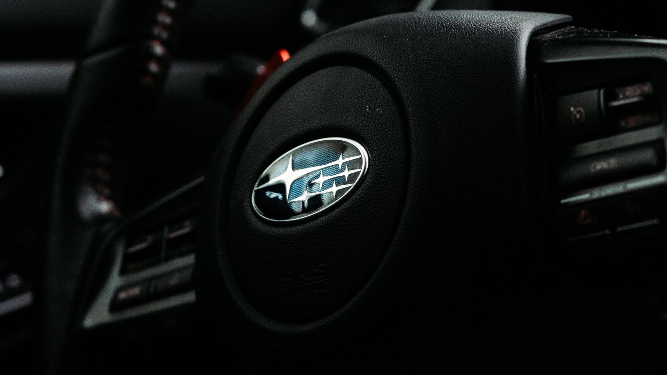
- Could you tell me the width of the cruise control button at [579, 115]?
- 2.0 cm
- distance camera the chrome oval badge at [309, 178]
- 40.7 cm
